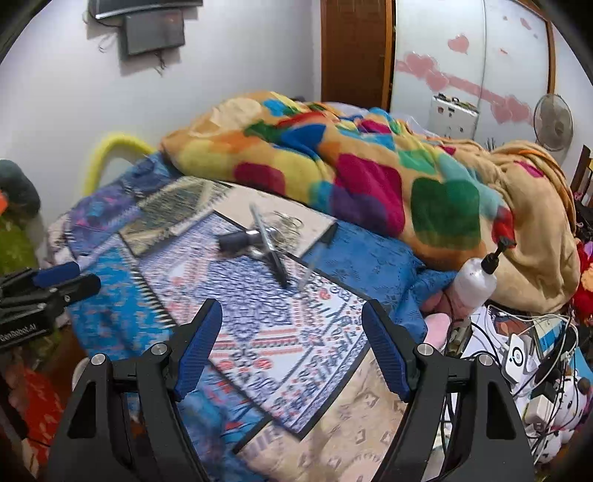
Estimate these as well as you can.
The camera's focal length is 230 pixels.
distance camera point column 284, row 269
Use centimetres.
28.4 cm
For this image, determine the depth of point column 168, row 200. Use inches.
17.7 in
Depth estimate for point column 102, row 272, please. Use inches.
11.8 in
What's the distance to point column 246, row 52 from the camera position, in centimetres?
132.7 cm
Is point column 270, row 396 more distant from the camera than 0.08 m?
yes
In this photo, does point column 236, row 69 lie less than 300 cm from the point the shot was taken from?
yes
